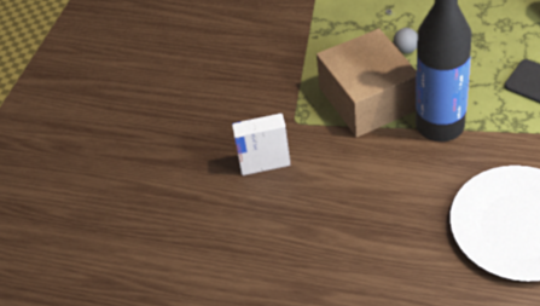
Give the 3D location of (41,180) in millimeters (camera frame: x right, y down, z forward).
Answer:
(-341, 41, 1387)

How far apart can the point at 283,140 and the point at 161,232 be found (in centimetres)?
21.6

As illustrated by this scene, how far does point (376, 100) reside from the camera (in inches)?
52.56

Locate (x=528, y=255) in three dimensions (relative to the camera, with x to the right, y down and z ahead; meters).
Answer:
(0.348, 0.139, 1.198)

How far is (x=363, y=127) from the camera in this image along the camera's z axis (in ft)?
4.475

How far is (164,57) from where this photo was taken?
1.540 metres

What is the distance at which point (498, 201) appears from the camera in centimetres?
126.2

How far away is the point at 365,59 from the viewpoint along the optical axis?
1373 mm

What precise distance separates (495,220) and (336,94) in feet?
1.031

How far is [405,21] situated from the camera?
5.041 ft

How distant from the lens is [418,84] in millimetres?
1294

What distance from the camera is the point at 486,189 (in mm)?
1270
